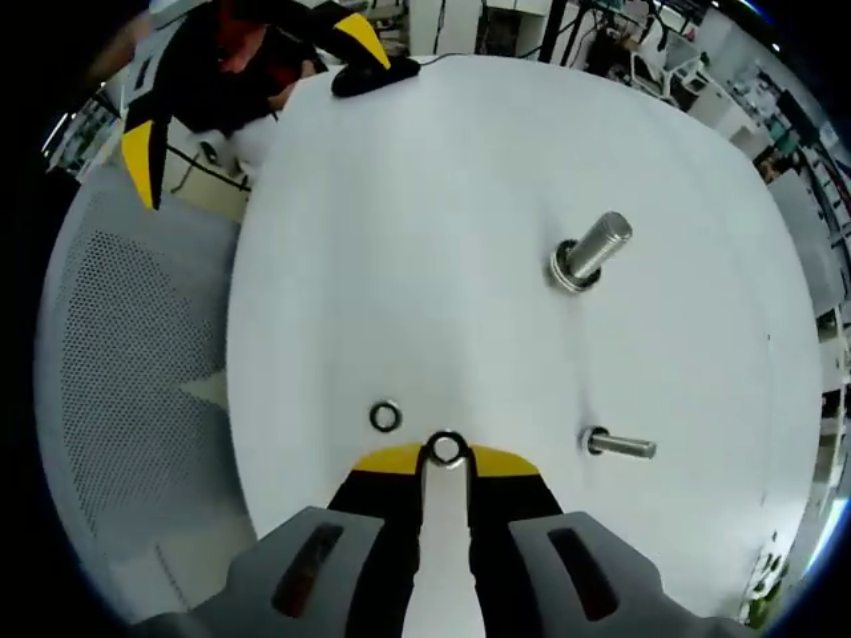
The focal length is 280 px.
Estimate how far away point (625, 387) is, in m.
0.156
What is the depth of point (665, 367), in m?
0.159
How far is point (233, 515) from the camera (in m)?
0.134
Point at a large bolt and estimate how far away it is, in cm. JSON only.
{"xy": [588, 254], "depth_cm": 13.6}
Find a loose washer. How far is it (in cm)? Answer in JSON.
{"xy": [375, 416], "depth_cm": 15.3}
